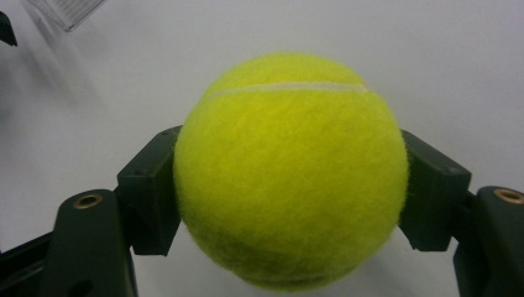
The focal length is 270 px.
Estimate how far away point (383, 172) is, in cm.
6.5
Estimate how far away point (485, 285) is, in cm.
6.2
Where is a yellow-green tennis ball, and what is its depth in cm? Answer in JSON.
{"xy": [292, 162], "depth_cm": 5.9}
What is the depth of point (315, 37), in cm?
19.7
